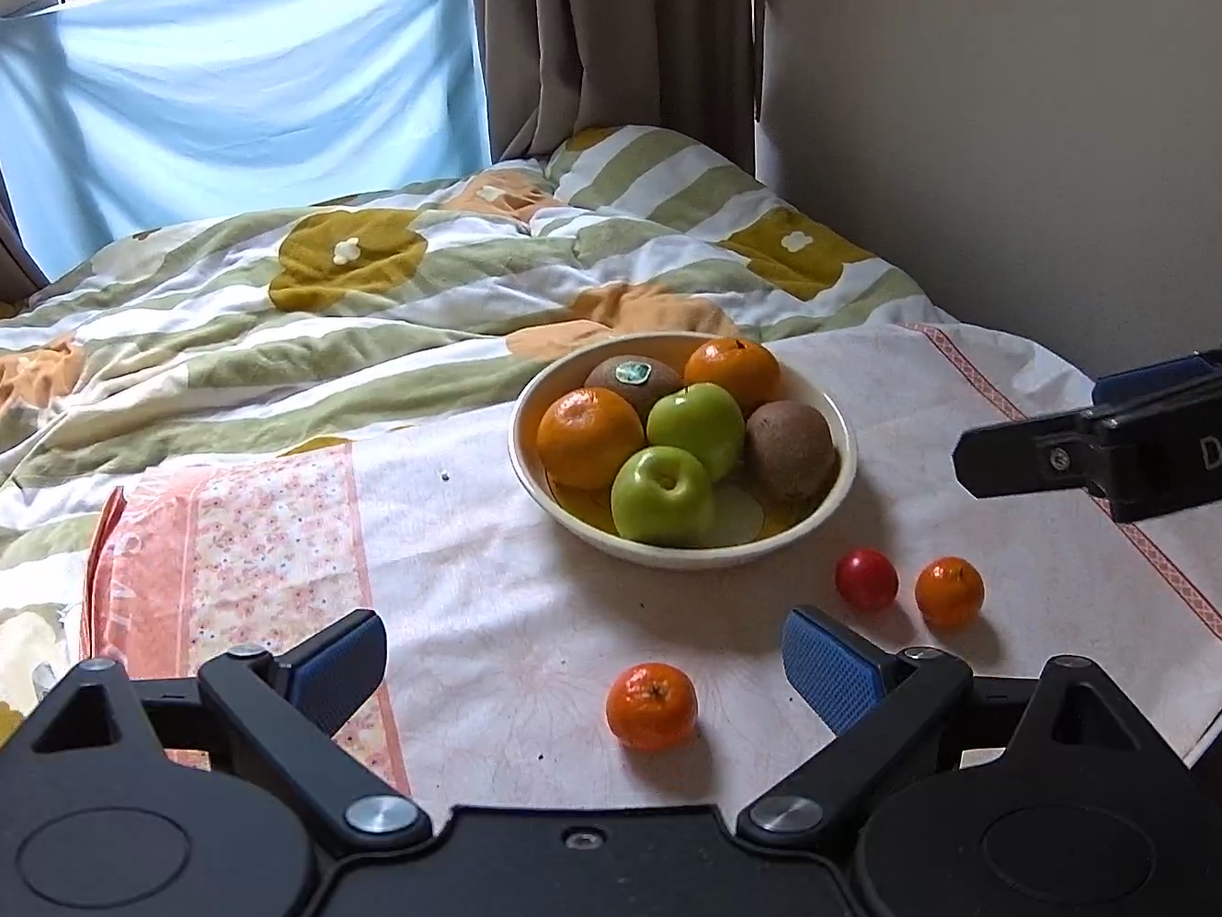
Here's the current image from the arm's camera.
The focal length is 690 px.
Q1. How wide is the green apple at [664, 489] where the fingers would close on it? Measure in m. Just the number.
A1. 0.050

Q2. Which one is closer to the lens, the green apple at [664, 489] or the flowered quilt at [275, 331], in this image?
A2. green apple

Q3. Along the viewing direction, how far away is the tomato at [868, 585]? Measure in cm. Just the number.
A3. 31.6

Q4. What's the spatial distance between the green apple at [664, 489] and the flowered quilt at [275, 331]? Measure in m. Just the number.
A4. 0.737

